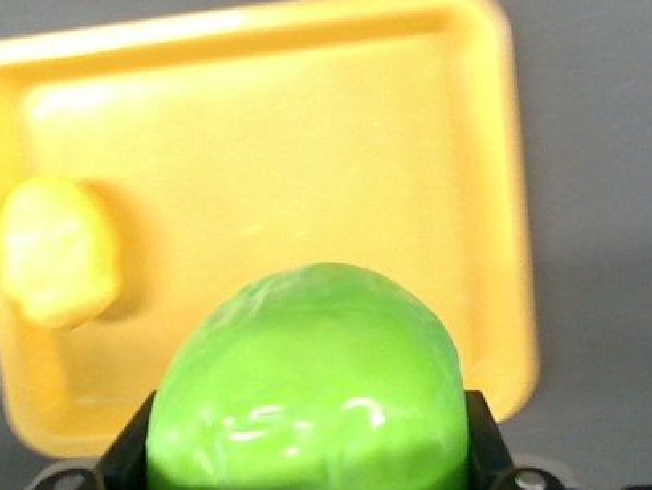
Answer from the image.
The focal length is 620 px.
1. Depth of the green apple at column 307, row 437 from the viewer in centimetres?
12.3 centimeters
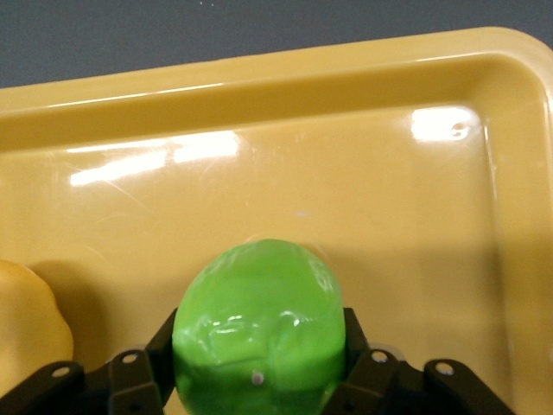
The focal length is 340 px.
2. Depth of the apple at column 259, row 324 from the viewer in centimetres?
12.0 centimeters
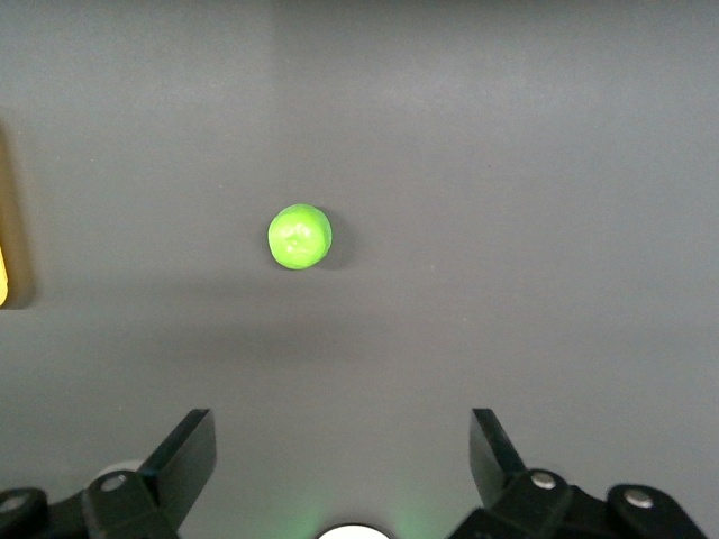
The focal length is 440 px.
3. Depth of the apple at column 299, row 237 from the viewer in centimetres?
49.4 centimeters
